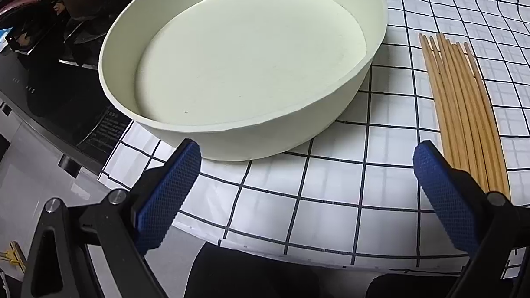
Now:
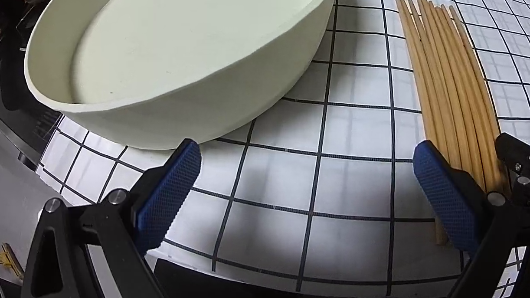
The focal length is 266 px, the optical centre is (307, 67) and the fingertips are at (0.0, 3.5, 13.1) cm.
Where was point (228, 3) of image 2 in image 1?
[283, 39]
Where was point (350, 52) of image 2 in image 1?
[384, 83]
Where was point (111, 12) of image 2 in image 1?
[169, 37]
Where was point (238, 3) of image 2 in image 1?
[292, 40]
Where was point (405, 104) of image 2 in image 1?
[428, 125]
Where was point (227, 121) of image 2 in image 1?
[293, 140]
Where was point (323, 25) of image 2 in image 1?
[368, 67]
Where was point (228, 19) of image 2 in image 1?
[286, 54]
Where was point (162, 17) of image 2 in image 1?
[224, 47]
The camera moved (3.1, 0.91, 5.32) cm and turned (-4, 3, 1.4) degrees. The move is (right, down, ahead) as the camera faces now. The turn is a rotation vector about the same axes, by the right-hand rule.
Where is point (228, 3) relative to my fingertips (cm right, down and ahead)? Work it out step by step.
Same point in image 1: (283, 39)
Lens distortion: too large to triangulate
Estimated depth ≈ 23.2 cm
Right of the camera ≈ -7.3 cm
Down from the camera ≈ -5.9 cm
Offset = (right, down, depth) - fingertips = (-7.3, -5.9, 23.2) - (0.0, 3.5, 13.1) = (-7.3, -9.4, 10.1) cm
Between the fingers? no
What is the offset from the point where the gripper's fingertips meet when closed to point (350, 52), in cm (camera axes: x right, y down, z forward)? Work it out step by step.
Same point in image 1: (384, 83)
Lens distortion: too large to triangulate
Estimated depth ≈ 22.1 cm
Right of the camera = (x - centre x) * depth / focal length = (350 - 307) * 22.1 / 266 = 3.6 cm
Down from the camera = (y - centre y) * depth / focal length = (52 - 67) * 22.1 / 266 = -1.2 cm
Offset = (right, down, depth) - fingertips = (3.6, -1.2, 22.1) - (0.0, 3.5, 13.1) = (3.6, -4.7, 9.0) cm
Between the fingers? no
